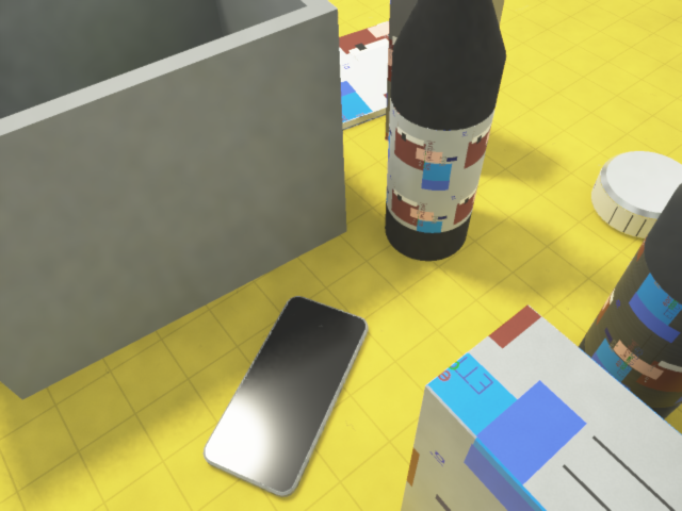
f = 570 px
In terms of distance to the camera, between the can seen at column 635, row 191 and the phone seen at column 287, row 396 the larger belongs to the can.
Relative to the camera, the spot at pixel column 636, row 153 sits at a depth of 535 millimeters.
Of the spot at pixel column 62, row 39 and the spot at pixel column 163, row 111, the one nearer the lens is the spot at pixel column 163, row 111.
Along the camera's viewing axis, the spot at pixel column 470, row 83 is 363 millimeters out.
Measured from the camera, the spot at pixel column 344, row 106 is 628 millimeters away.
